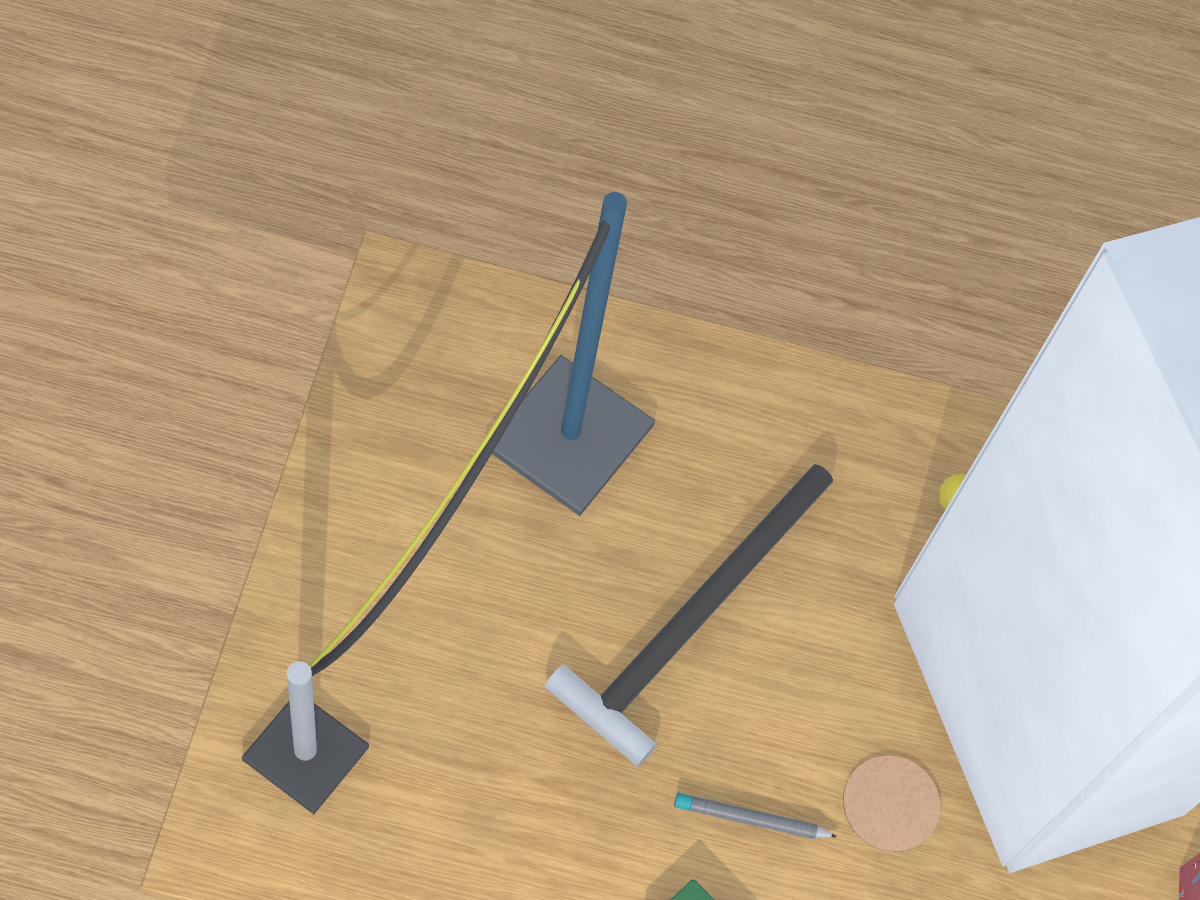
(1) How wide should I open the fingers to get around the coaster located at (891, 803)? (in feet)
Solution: Roughly 0.3 feet.
